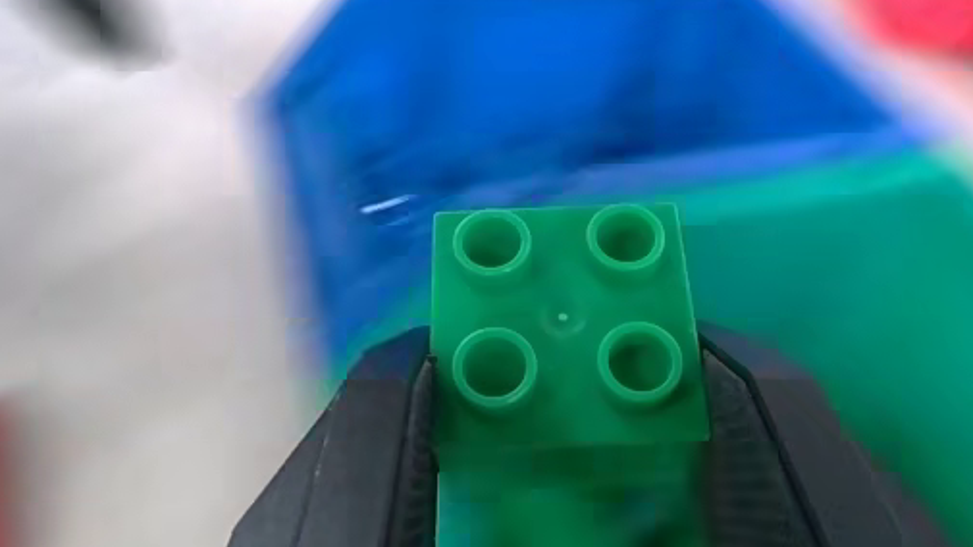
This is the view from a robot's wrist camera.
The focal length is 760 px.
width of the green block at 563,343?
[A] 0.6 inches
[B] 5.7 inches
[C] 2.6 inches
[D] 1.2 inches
D
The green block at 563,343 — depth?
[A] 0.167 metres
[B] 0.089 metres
B
